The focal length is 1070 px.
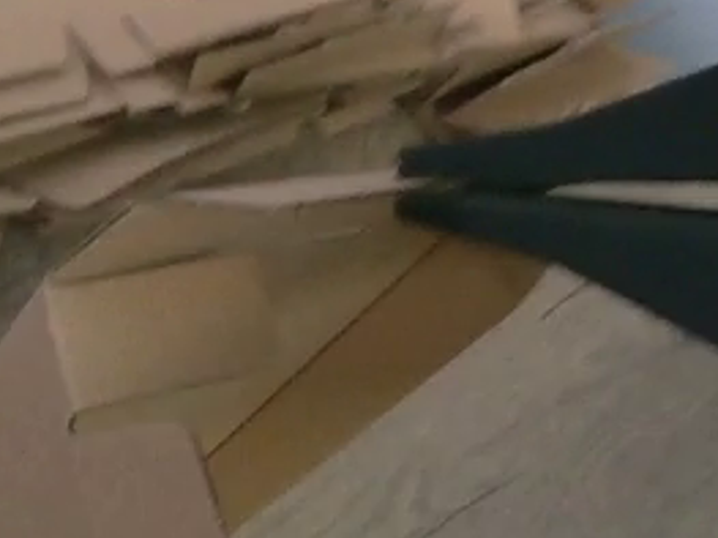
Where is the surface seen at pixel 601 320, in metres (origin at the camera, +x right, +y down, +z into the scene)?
(0.130, 0.028, 0.578)

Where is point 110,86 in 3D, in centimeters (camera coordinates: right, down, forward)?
(-11.5, -8.4, 49.3)

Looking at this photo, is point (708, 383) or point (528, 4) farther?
point (528, 4)

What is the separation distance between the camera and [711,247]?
160 millimetres

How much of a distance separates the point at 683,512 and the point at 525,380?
99mm

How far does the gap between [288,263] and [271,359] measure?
0.02 m

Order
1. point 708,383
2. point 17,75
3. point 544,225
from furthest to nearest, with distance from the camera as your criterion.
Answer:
point 708,383 > point 17,75 > point 544,225

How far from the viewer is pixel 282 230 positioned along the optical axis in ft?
0.68

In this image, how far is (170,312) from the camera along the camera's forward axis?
20.3 cm

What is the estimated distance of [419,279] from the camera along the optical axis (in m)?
0.24

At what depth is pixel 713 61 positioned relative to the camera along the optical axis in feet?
2.46

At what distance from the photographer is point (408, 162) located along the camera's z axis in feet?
0.64

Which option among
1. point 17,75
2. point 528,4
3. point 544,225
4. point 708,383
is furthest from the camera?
point 528,4

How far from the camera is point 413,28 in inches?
21.84

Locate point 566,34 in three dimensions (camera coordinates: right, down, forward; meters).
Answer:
(0.125, -0.141, 0.649)

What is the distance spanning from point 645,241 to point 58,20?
1.332 feet

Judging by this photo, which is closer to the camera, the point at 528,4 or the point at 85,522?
the point at 85,522

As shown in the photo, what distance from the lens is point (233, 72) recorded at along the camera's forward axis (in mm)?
499

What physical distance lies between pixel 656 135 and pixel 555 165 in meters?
0.02

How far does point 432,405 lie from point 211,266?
0.31 metres

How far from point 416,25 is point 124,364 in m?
0.39

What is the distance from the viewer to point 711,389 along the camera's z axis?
1.897 feet
